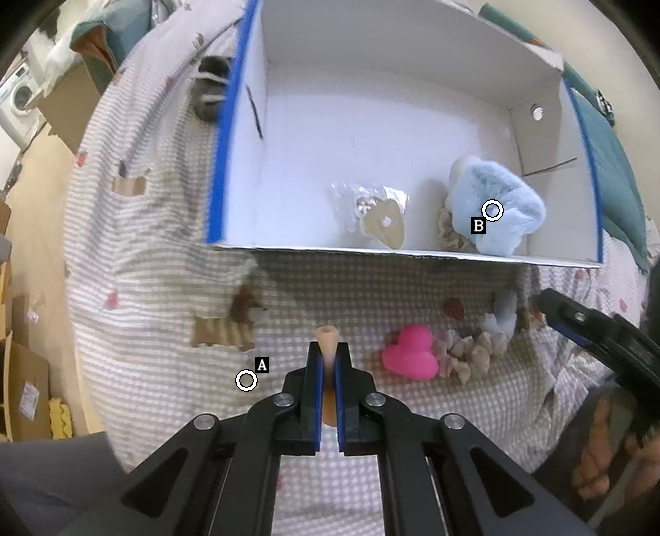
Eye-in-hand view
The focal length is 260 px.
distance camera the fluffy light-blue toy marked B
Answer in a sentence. The estimated depth of the fluffy light-blue toy marked B from the camera is 16.9 cm.
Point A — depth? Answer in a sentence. The depth at point A is 17.0 cm.
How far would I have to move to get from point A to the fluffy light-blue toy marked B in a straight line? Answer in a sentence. The 3D distance between point A and the fluffy light-blue toy marked B comes to 23.0 cm.
